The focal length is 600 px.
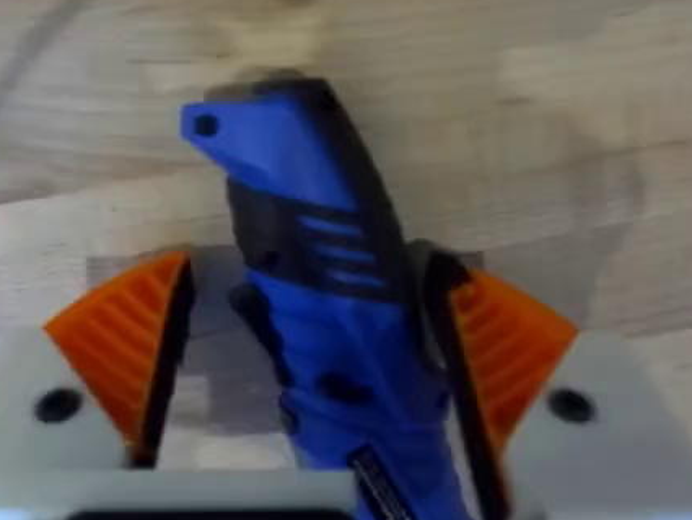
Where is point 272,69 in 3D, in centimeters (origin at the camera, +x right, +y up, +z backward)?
(-2.3, 5.9, -18.1)

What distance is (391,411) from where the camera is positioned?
17.9 cm

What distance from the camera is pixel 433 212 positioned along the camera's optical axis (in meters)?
0.204

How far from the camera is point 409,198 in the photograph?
201mm

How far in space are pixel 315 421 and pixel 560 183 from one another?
0.376 ft

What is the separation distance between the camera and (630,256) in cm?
22.1

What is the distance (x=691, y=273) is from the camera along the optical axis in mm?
227

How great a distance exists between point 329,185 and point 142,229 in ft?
0.228

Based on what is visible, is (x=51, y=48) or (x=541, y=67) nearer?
(x=51, y=48)

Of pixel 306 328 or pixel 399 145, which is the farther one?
pixel 399 145

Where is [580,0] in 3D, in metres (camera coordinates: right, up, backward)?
(0.073, 0.081, -0.190)

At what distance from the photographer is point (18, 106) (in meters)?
0.172

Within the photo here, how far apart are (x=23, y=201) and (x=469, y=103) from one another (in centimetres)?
14.6

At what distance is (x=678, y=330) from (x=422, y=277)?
10.4 cm

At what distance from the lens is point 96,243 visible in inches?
7.43

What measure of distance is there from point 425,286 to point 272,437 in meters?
0.081

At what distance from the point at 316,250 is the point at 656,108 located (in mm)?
128

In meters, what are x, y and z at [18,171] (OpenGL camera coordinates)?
(-0.102, 0.027, -0.178)

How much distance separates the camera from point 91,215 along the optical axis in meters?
0.186

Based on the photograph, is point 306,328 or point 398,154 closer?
point 306,328

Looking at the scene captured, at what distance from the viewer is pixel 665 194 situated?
0.708 feet
